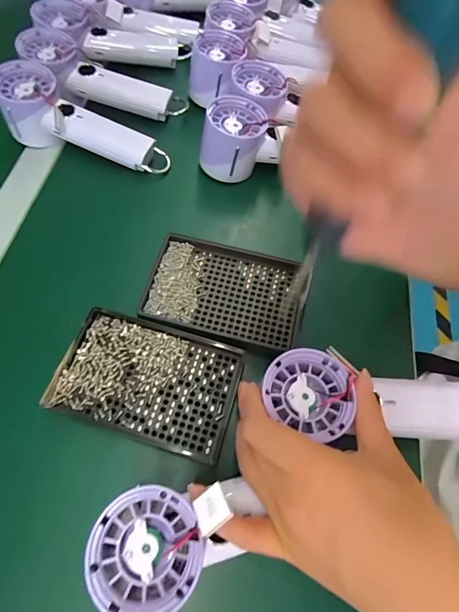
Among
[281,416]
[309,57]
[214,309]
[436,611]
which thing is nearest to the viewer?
[436,611]

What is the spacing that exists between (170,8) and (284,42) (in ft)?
0.614

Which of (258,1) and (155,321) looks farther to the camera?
(258,1)

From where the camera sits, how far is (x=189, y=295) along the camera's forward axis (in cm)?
31.3

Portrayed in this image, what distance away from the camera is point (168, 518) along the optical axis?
0.210m

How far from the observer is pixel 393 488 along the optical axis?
19.4 centimetres

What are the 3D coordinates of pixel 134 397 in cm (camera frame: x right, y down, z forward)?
(-7.5, 7.2, 27.2)

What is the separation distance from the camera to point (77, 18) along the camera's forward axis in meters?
0.433

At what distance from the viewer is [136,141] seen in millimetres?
381

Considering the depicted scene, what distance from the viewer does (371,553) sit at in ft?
0.579

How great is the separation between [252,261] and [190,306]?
0.076 metres

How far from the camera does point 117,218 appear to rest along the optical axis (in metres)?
0.524

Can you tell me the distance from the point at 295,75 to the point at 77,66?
0.878ft

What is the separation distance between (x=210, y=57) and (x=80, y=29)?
0.175 m

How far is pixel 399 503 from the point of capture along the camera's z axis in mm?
190

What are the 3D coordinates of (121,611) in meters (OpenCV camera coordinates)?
(-0.056, 0.159, 0.181)

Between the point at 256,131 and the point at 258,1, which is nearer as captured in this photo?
the point at 256,131

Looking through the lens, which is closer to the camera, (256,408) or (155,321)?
(256,408)

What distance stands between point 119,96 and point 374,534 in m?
0.480

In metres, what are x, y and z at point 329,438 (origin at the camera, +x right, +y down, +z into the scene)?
(0.065, 0.086, 0.230)

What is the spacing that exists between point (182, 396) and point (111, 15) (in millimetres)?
501

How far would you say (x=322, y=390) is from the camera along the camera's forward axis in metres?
0.253

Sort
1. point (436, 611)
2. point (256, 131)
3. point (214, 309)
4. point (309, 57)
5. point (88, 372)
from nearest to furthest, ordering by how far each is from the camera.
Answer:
point (436, 611)
point (88, 372)
point (214, 309)
point (256, 131)
point (309, 57)
